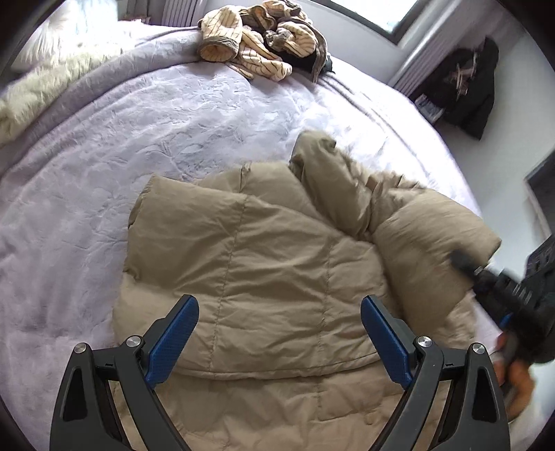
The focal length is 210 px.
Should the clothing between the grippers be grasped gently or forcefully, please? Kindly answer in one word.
Gently
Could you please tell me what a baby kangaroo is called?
A joey
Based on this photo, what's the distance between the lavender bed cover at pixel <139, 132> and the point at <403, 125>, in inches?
About 32.8in.
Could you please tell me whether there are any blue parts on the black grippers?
Yes, there are.
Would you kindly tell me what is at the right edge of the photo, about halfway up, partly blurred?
A black robotic gripper
